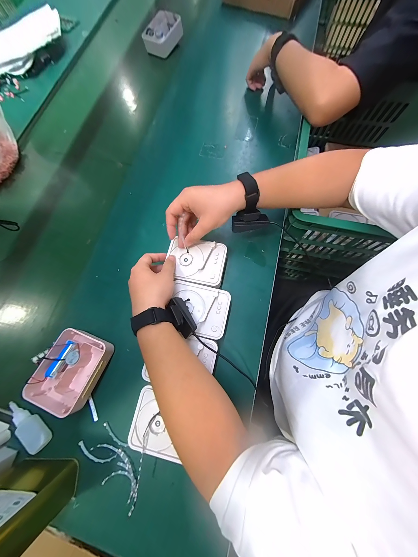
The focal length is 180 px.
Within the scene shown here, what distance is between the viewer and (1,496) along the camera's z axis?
0.255 metres

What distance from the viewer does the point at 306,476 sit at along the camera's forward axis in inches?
7.93

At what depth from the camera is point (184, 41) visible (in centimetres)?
69.2

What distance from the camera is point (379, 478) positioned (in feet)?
0.578

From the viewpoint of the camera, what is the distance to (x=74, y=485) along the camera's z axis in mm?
322

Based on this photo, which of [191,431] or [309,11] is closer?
[191,431]

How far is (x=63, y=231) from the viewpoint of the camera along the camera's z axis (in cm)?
48.8

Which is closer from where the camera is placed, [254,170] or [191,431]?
[191,431]

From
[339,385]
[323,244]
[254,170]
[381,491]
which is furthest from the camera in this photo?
[254,170]

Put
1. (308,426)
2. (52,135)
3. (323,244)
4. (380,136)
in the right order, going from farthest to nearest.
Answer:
(52,135) > (380,136) > (323,244) > (308,426)

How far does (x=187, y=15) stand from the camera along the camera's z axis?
3.361 ft

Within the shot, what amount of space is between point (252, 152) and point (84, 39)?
33.90 inches

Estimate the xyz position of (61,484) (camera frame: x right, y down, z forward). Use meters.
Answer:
(-0.245, 0.341, 0.299)

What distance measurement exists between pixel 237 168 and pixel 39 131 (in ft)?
2.307

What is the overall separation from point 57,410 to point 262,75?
0.994 m

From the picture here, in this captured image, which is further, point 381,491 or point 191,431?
point 191,431

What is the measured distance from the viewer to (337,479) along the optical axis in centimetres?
19.2

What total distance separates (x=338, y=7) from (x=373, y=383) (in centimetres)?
134.6

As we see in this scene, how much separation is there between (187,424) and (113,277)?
0.333 m

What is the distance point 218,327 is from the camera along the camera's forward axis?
348mm

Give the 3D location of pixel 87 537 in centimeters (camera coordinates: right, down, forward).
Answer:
(-19.8, 42.3, 29.6)

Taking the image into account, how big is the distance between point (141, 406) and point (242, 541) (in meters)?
0.203

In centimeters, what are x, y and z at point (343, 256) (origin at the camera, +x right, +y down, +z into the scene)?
(37.1, -5.9, 49.7)
